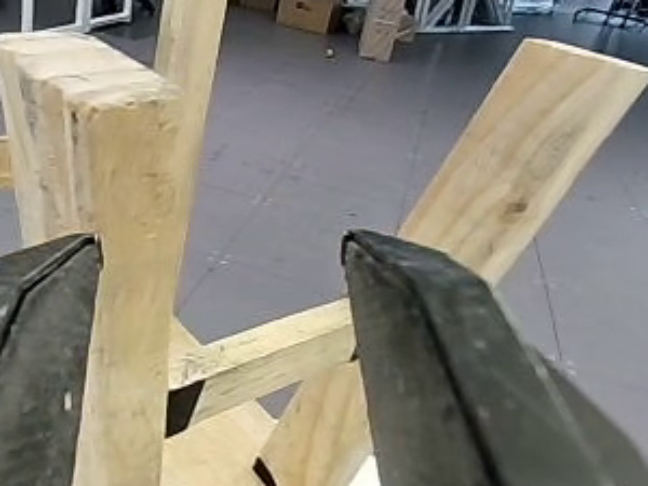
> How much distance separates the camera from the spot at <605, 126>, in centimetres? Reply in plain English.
Approximately 21.5 centimetres.
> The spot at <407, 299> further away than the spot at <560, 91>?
No
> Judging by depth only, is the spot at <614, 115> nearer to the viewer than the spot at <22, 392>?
No
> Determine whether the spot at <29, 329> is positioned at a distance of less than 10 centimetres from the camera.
Yes
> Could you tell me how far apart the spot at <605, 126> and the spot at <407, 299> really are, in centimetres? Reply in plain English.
Straight line: 16.4 centimetres.
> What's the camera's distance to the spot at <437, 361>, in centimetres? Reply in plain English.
Close to 6.8 centimetres.
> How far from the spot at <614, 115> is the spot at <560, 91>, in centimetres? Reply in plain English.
Somewhere around 1.7 centimetres.
